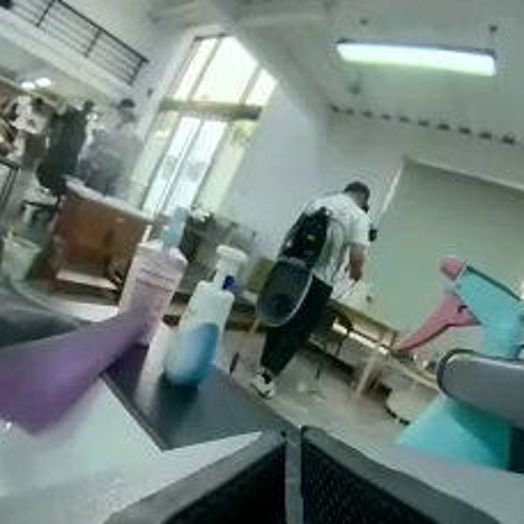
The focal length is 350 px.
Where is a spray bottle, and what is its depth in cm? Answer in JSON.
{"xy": [203, 327], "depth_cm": 37.9}
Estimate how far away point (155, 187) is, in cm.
498.6
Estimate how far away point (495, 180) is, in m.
3.192
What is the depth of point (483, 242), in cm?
325.8
